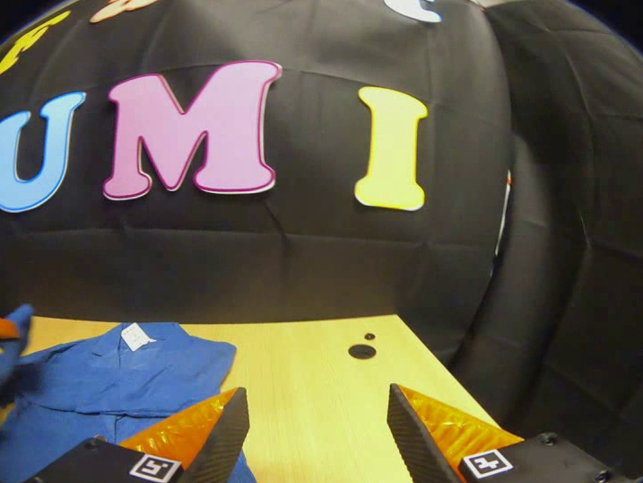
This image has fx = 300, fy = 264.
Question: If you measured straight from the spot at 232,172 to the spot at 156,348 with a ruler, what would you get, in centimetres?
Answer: The distance is about 40.3 cm.

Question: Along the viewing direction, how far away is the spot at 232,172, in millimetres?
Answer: Estimated at 506 mm.

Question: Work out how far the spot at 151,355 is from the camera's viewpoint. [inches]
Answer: Close to 16.2 in.

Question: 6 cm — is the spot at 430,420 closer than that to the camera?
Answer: No.

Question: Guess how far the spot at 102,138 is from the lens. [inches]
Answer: Somewhere near 16.7 in.

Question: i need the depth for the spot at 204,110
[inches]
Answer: Estimated at 18.0 in.

